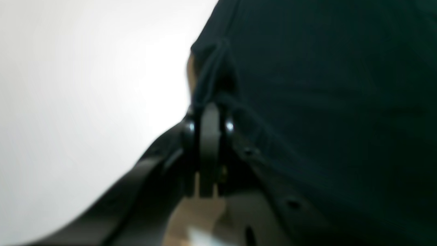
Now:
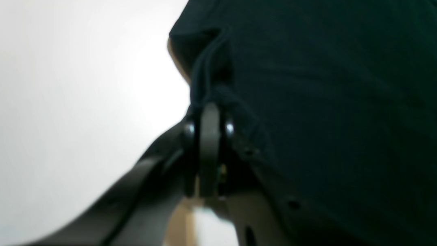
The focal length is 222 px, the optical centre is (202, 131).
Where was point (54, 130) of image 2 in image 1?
[90, 138]
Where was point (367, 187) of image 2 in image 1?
[385, 186]
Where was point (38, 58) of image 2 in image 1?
[75, 76]
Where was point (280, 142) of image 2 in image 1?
[297, 144]
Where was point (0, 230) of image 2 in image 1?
[43, 229]
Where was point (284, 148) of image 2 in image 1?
[301, 150]
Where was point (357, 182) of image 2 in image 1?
[376, 181]
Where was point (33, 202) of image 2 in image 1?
[72, 203]
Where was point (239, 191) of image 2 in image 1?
on the gripper
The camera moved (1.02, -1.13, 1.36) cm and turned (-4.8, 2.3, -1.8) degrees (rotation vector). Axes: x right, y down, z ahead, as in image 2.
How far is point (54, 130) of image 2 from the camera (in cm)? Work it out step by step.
Match in image 1: (90, 138)
Lens distortion: small
Corrected for the turn = (90, 138) rotated by (4.8, -2.3, 1.8) degrees = (79, 116)
Shift in x = 79 - 54 = 25 px
Pixels from centre = 79 - 202 = -123 px
Depth = (focal length * move right - pixels from centre * move ahead) / shift = (222 * 1.02 - (-123) * 1.36) / 25 = (226.44 - (-167.28)) / 25 = 393.72 / 25 = 15.7 cm
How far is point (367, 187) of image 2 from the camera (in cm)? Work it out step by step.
Match in image 1: (385, 186)
Lens distortion: small
Corrected for the turn = (385, 186) rotated by (4.8, -2.3, 1.8) degrees = (366, 171)
Shift in y = 171 - 187 = -16 px
Pixels from centre = 171 - 131 = 40 px
Depth = (focal length * move down - pixels from centre * move ahead) / shift = (222 * (-1.13) - 40 * 1.36) / (-16) = (-250.86 - 54.4) / (-16) = -305.26 / (-16) = 19.1 cm
